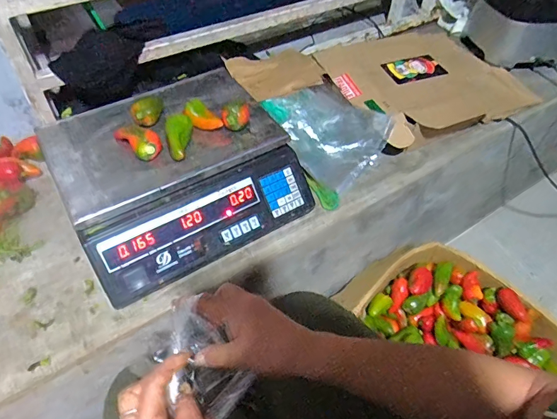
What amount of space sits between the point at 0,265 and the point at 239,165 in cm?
38.4

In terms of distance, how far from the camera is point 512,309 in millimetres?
764

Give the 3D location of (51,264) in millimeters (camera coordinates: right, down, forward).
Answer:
(-339, 82, 601)

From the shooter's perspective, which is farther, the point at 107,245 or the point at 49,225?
the point at 49,225

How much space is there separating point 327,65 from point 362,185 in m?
0.31

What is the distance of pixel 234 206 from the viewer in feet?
2.00

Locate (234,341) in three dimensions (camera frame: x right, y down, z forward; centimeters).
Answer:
(-4.0, 12.1, 37.1)

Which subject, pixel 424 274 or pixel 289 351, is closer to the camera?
pixel 289 351

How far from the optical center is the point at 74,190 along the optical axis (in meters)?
0.55

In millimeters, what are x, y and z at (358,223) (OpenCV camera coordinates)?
(147, 26, 741)

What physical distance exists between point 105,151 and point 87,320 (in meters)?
0.24

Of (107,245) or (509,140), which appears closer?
(107,245)

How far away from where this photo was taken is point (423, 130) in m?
0.75

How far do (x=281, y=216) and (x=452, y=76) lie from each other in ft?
1.67

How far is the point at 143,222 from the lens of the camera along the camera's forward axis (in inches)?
21.86

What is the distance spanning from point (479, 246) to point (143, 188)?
116.0cm

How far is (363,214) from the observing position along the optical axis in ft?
2.38

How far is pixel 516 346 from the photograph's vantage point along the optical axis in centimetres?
74.8

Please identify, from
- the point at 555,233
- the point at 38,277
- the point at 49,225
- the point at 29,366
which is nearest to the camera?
the point at 29,366

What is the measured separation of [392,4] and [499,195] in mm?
665

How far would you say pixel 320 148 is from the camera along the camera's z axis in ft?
2.43

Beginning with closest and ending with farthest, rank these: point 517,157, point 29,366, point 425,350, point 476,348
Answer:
point 425,350 → point 29,366 → point 476,348 → point 517,157

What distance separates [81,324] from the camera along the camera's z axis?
54.2 centimetres
